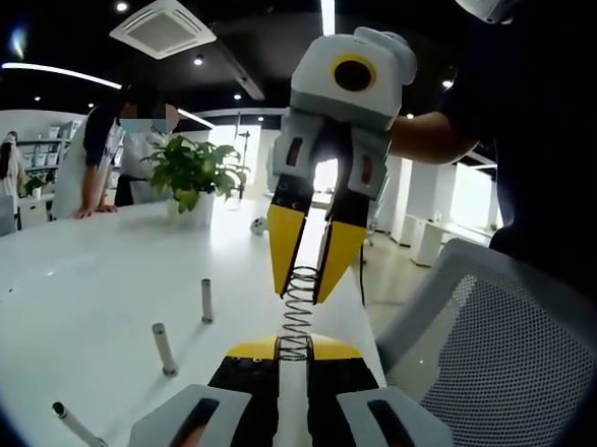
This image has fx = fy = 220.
Operator: From the camera's point of view, which is nearer: the potted plant seen at (x=193, y=179) or the surface at (x=366, y=99)?
Robot: The surface at (x=366, y=99).
Operator: Who's farther from the camera here, the surface at (x=220, y=211) or the surface at (x=351, y=172)?
Robot: The surface at (x=220, y=211).
Operator: Find the depth of the surface at (x=480, y=251). [millimetres]
Robot: 174 mm.
Operator: Compare the depth of the surface at (x=261, y=171) and the surface at (x=219, y=317). Which is farther?
Robot: The surface at (x=261, y=171).
